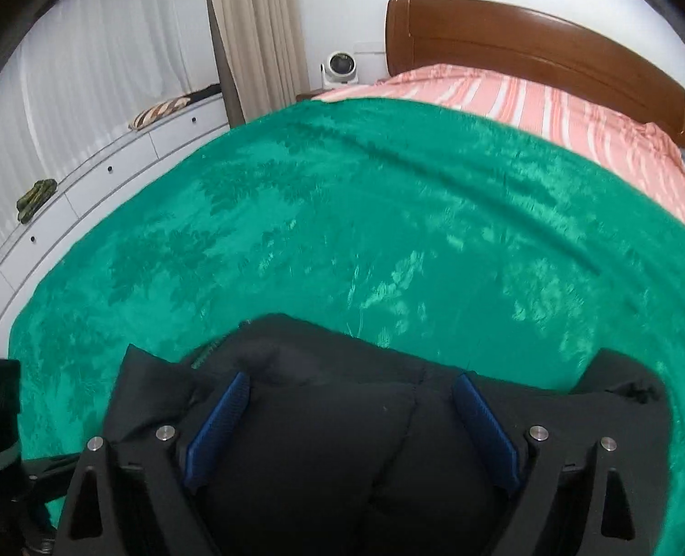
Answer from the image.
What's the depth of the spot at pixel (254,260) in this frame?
29.9 cm
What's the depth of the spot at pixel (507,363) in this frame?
19.5 cm
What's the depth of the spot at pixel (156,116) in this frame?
122.9 cm
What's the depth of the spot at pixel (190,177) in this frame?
51.6 cm
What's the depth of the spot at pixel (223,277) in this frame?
28.7 cm
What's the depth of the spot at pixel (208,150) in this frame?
64.2 cm
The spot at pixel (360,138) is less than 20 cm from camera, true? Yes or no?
no
